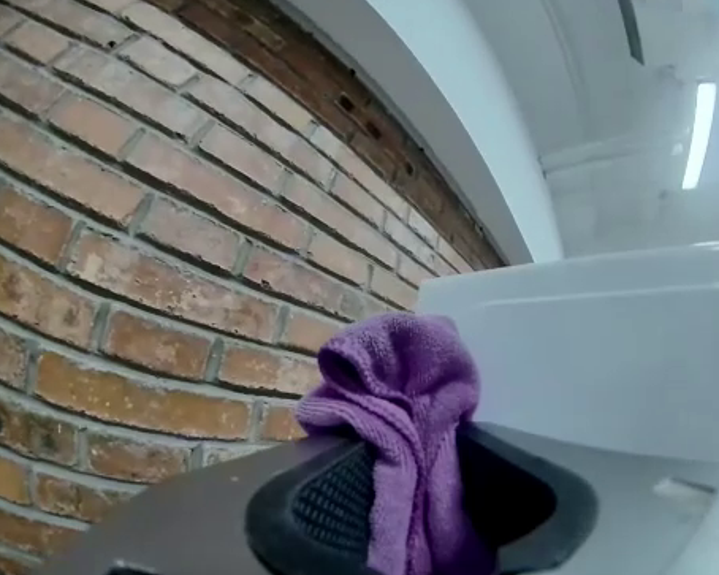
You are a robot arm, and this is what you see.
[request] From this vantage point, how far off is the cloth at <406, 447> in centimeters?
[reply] 7.3 cm.
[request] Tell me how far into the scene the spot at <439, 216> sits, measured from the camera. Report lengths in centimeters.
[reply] 57.7 cm.
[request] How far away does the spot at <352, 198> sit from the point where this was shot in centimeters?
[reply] 39.8 cm.
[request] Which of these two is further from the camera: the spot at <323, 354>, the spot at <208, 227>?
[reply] The spot at <208, 227>.
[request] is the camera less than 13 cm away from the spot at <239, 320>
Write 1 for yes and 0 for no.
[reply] 0
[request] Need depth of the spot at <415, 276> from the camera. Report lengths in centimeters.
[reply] 48.6 cm.
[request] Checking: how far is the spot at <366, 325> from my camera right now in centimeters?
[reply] 9.4 cm.
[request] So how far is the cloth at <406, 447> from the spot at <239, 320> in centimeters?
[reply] 24.8 cm.
